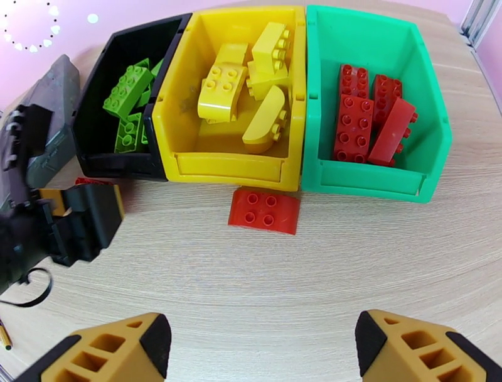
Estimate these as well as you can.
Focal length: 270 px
Compared with the jaws, is the green container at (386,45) on the left or the right? Tell me briefly.
Going by the photo, right.
Before approaching the yellow bin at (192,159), how far must I move horizontally and vertically to be lined up? Answer in a sentence.
Move the gripper 5.8 cm to the left and 1.3 cm up.
Distance from the end of the fingers to the red lego at (256,210), please. Tell me briefly.
About 14.4 cm.
In the gripper's camera frame: up or down to point at the green container? Tell me briefly.
Looks like up.
